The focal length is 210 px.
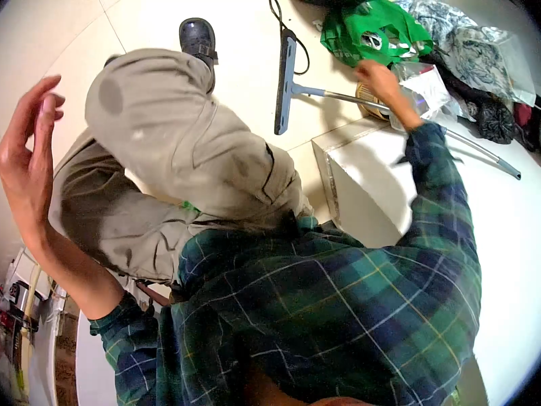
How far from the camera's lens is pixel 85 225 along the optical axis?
8.06 inches

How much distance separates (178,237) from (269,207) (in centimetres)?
17.8

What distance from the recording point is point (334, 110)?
0.733 m

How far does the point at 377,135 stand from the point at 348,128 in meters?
0.122

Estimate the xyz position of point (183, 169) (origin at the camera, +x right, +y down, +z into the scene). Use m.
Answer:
(-0.085, -0.033, 0.192)

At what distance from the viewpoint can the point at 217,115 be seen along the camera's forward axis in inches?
8.03

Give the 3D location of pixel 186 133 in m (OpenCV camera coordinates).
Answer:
(-0.079, -0.066, 0.178)

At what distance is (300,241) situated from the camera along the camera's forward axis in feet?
0.946

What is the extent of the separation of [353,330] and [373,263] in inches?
3.03

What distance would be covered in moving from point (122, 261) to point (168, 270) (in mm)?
115

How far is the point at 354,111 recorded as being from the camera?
0.748 m

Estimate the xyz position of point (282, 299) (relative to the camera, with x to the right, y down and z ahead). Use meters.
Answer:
(0.013, 0.099, 0.197)

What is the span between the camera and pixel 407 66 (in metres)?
0.438

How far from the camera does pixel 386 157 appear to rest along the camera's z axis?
60.5cm

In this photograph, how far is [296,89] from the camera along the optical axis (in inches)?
22.80

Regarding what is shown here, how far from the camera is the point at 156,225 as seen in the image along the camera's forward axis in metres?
0.317
